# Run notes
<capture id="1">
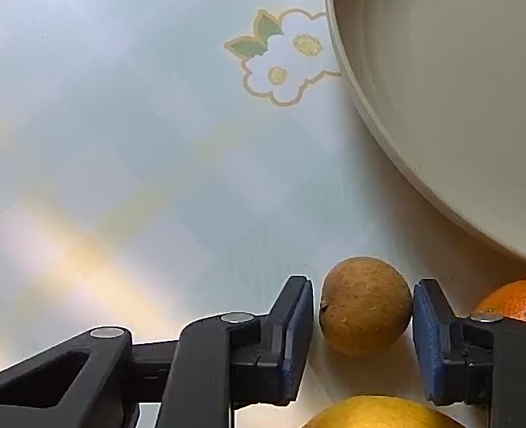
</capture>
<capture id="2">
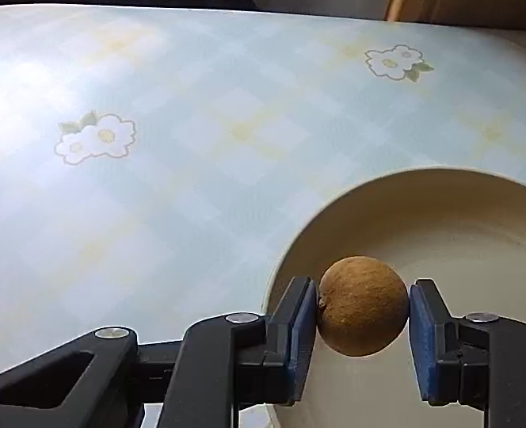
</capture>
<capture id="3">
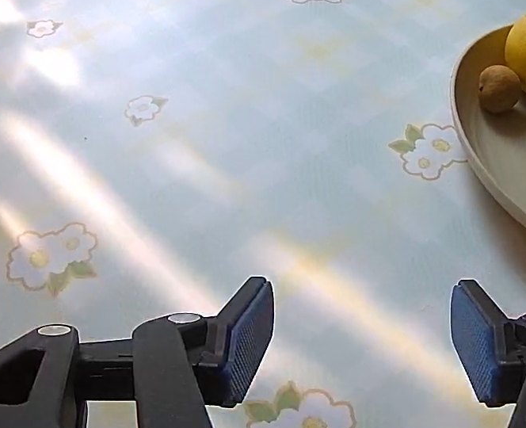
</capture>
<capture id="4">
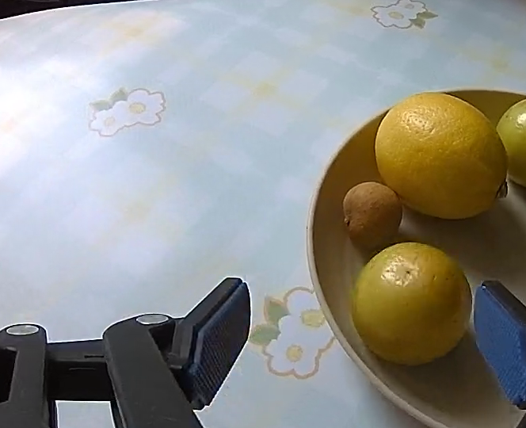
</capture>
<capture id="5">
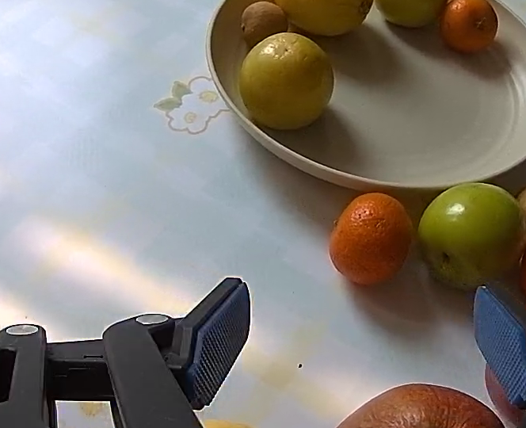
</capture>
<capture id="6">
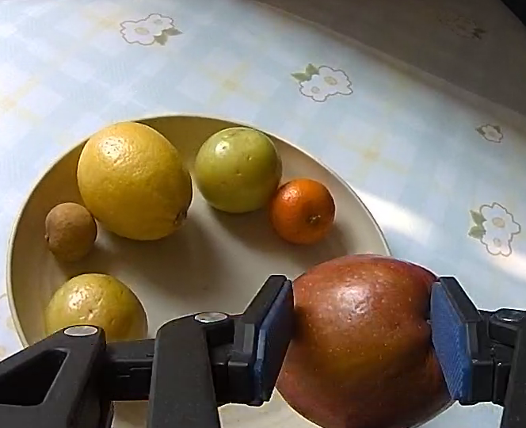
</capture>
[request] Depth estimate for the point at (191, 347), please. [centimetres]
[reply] 10 cm from the camera.
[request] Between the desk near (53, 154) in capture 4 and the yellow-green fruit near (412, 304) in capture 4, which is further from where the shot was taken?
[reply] Probably the desk.
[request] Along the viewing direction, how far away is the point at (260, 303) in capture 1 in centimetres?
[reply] The depth is 17 cm.
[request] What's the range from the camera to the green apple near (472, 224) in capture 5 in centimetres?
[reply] It's about 23 cm away.
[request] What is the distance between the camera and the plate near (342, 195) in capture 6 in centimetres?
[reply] It's 34 cm away.
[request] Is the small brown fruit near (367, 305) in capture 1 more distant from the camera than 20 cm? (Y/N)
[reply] N
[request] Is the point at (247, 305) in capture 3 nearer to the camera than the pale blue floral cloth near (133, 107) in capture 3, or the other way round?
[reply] Going with the point at (247, 305) in capture 3.
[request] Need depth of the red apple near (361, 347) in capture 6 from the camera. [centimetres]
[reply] I'd say 14 cm.
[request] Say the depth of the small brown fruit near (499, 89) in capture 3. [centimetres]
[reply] 31 cm or so.
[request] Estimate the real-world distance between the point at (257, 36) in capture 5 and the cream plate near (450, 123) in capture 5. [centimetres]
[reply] About 12 cm, straight-line.
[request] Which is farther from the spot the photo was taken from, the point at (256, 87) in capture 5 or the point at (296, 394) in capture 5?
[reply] The point at (256, 87) in capture 5, it's more distant.
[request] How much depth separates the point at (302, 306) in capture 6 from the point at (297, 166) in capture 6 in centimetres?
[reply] About 19 cm further away.
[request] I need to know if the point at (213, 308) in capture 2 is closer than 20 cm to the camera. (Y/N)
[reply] N
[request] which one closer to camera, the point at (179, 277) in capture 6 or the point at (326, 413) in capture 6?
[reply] The point at (326, 413) in capture 6 is closest.
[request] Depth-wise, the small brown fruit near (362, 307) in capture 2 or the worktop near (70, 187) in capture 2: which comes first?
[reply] The small brown fruit sits closer.
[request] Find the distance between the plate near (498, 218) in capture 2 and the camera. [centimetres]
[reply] Maybe 29 cm.
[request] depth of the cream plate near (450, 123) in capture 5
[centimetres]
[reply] Maybe 31 cm.
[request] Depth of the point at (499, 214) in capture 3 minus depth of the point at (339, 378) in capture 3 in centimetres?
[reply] 5 cm behind.
